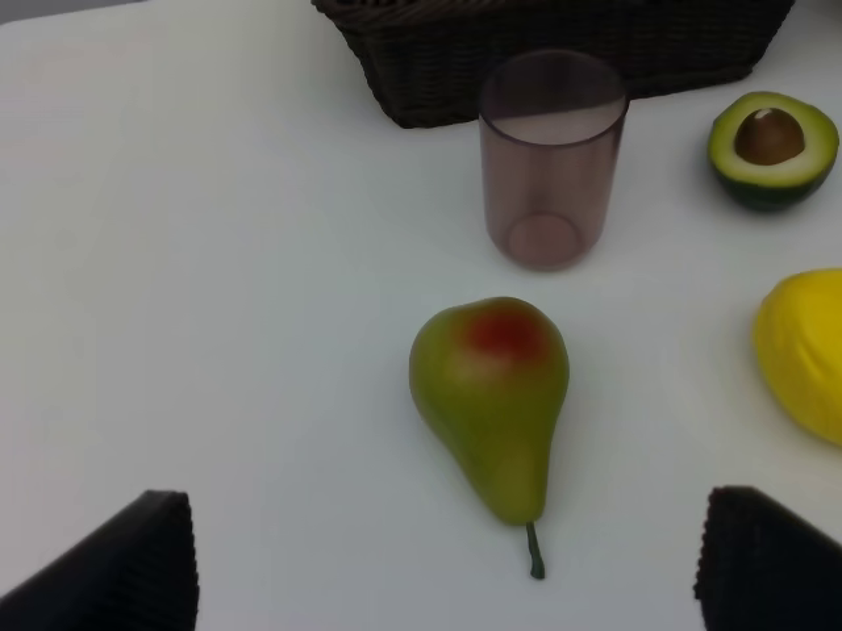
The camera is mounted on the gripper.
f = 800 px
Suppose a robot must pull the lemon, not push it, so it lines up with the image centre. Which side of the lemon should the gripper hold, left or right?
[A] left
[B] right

A

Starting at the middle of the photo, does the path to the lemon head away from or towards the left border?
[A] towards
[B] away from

B

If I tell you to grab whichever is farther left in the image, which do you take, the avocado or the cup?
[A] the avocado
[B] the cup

B

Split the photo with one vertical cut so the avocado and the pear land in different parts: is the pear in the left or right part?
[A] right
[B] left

B

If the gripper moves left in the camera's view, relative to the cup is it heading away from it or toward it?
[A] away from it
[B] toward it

A

